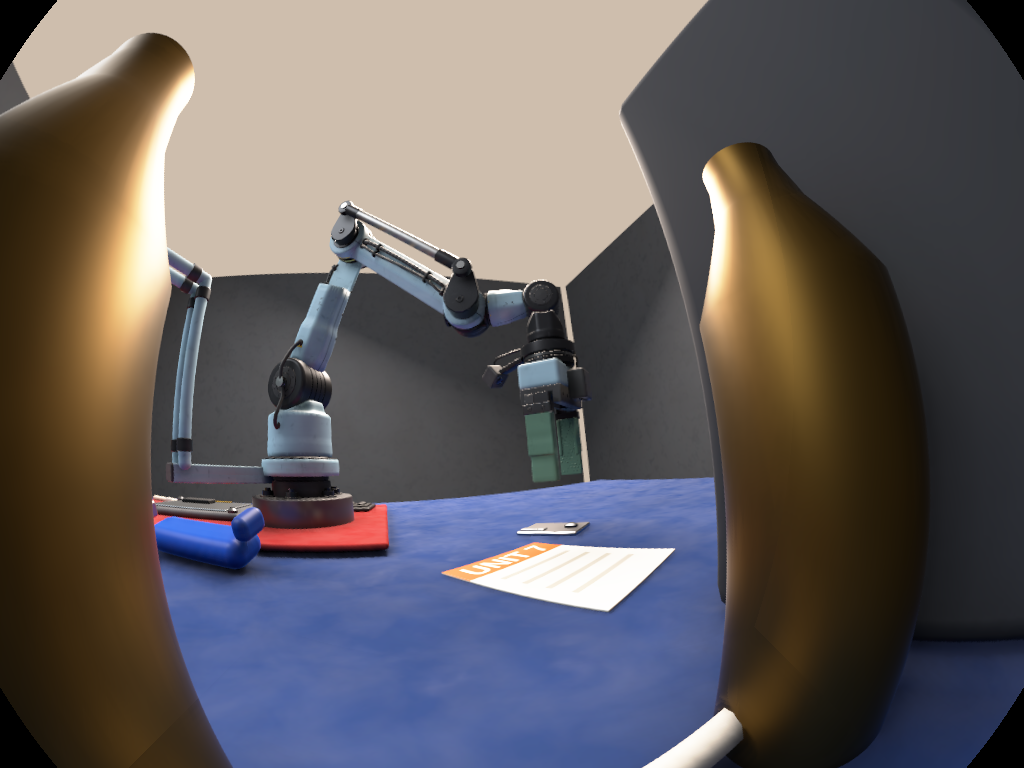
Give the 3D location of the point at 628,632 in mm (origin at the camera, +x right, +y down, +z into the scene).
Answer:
(55, 118, 136)

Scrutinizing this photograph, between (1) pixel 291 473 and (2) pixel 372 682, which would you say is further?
(1) pixel 291 473

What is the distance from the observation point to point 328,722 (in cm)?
7.1

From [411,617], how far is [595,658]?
4.36 inches

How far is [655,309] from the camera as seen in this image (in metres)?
2.404

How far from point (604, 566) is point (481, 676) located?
153 millimetres

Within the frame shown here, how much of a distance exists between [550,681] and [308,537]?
0.336 metres

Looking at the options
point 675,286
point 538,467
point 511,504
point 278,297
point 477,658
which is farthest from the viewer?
point 278,297

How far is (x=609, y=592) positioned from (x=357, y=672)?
0.487ft

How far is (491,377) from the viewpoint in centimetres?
48.4

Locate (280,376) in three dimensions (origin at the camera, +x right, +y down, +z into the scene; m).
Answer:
(-0.329, -0.011, 0.437)

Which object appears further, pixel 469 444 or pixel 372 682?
pixel 469 444

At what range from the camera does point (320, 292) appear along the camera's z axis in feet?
1.587

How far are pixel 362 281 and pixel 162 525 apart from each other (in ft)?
10.133

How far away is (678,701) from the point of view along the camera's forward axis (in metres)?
0.077

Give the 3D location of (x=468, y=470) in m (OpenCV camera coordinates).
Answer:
(-0.360, 0.716, 2.895)

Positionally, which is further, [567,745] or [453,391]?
[453,391]

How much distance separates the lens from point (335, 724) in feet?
0.232

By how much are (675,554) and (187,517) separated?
2.008ft

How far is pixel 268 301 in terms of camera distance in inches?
101.83

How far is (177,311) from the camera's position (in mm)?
2224

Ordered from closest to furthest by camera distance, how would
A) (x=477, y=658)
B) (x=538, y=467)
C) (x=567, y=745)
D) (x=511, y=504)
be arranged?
(x=567, y=745)
(x=477, y=658)
(x=538, y=467)
(x=511, y=504)

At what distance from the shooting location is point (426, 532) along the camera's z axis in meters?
0.444
